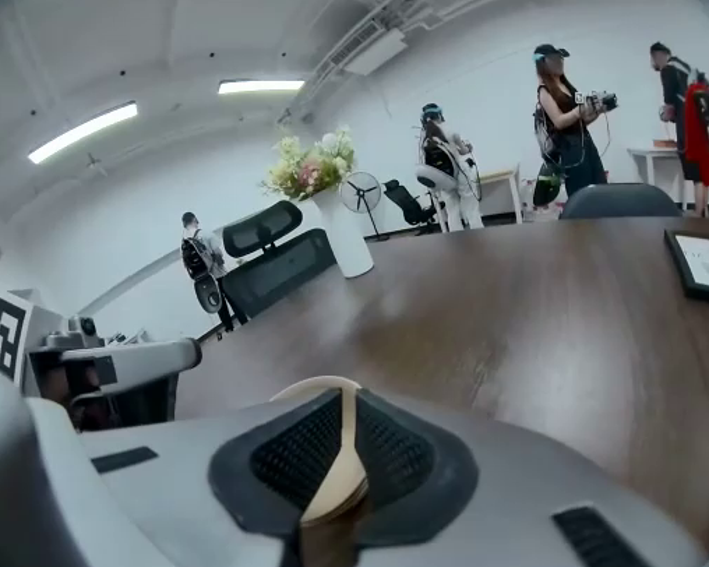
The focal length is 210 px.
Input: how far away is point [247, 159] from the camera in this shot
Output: Around 9.8 feet.
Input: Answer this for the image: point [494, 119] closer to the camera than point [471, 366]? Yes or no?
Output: No.
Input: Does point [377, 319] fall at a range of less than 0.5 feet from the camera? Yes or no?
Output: No.
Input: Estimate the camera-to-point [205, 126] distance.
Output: Around 7.5 feet.
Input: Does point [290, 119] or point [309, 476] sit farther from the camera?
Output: Point [290, 119].
